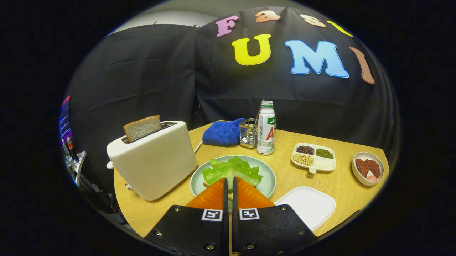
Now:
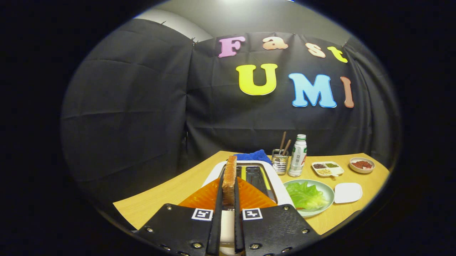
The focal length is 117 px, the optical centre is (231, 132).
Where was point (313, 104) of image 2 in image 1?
[317, 71]
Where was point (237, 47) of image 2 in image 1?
[231, 25]
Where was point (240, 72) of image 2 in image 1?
[235, 46]
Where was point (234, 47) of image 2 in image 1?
[229, 26]
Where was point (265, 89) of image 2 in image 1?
[259, 58]
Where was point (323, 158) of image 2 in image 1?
[323, 141]
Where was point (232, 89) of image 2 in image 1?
[230, 62]
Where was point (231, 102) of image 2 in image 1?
[230, 74]
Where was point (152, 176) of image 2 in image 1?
hidden
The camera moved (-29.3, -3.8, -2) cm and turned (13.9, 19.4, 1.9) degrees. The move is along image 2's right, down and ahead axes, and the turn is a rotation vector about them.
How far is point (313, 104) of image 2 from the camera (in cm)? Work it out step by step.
In image 1: (317, 71)
Lens distortion: too large to triangulate
Depth ~ 64.7 cm
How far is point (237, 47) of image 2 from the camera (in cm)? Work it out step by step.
In image 1: (231, 25)
Lens distortion: too large to triangulate
Depth ~ 76.2 cm
